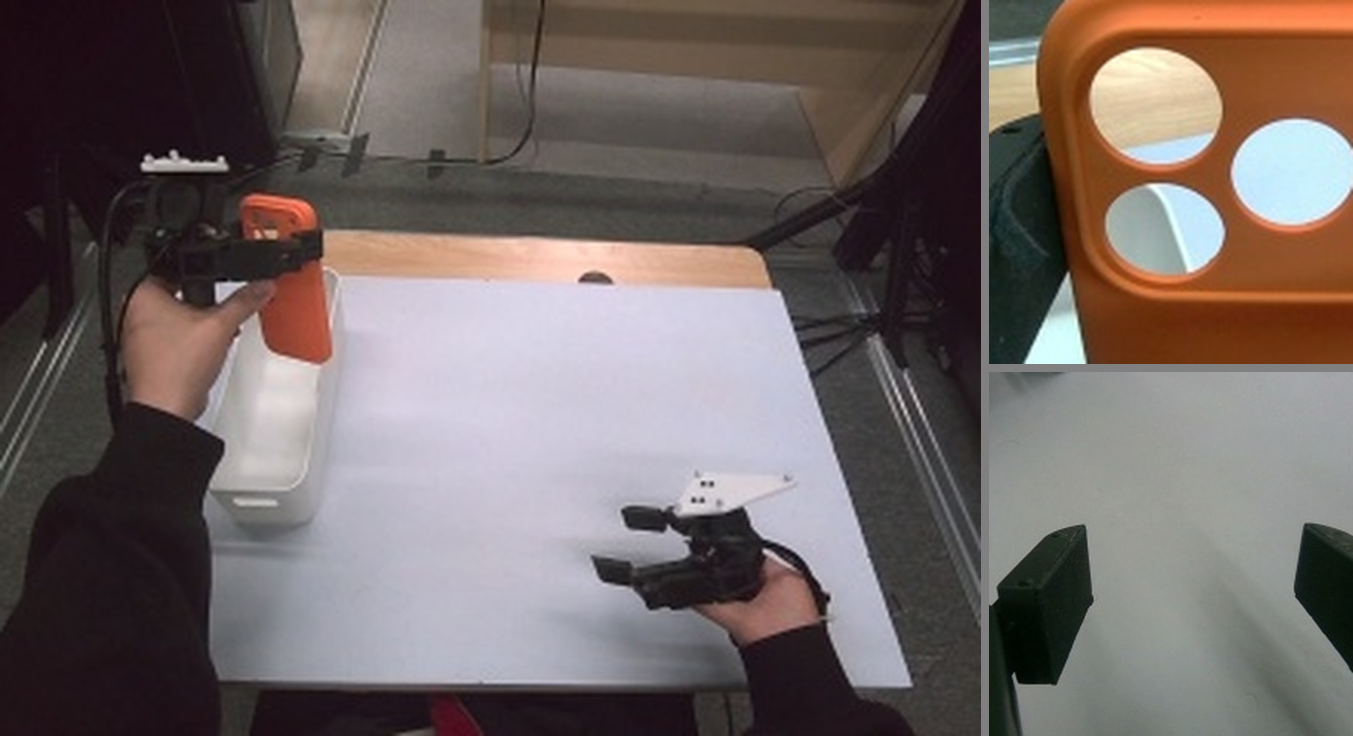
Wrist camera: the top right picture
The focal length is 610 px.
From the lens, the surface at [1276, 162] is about 15.6 in away.
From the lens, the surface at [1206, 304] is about 3.6 in away.
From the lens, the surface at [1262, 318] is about 3.6 in away.
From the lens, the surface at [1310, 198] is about 15.0 in away.
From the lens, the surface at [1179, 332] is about 3.7 in away.
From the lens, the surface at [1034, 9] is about 57.4 in away.
